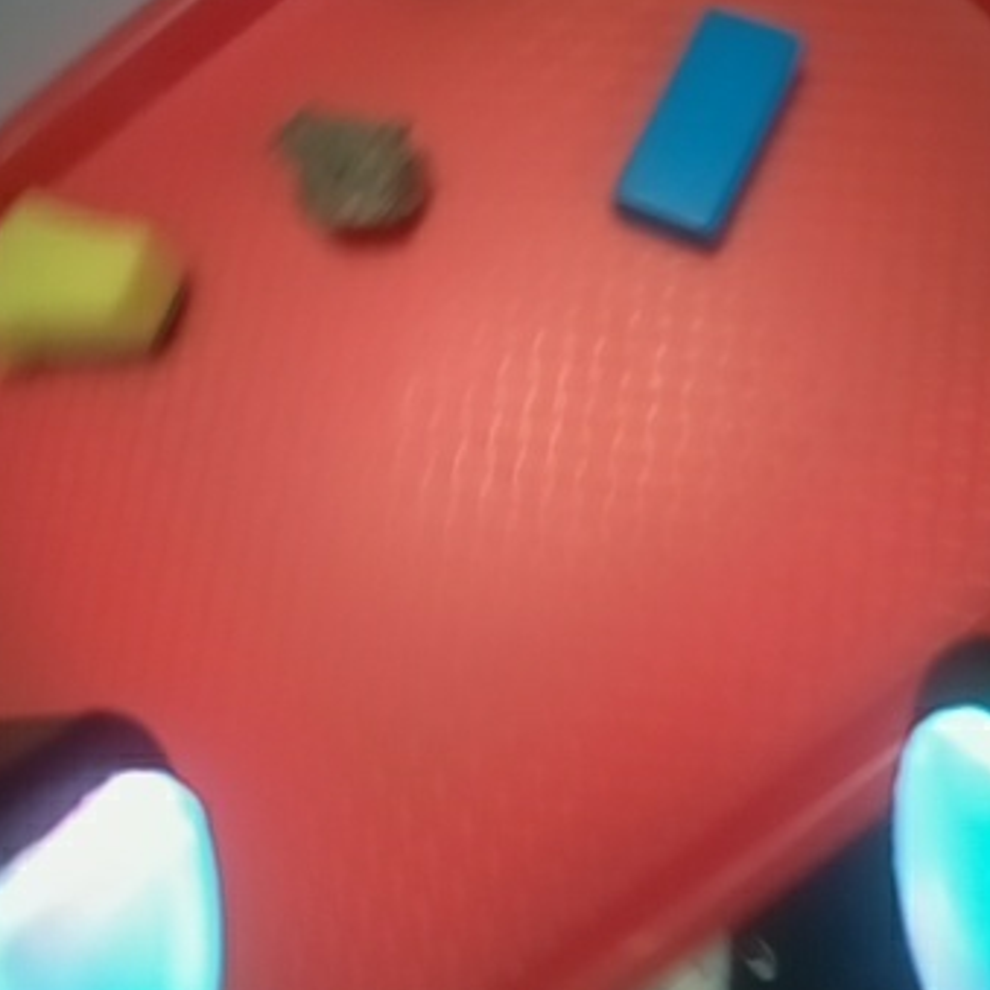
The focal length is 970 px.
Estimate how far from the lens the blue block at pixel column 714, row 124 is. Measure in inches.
The camera is separated from the blue block at pixel column 714, row 124 by 10.1 in.
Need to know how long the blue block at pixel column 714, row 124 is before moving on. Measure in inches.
Measured along its longest side, the blue block at pixel column 714, row 124 is about 2.5 in.
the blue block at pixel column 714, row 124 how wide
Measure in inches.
For the blue block at pixel column 714, row 124, the width is 1.2 in.
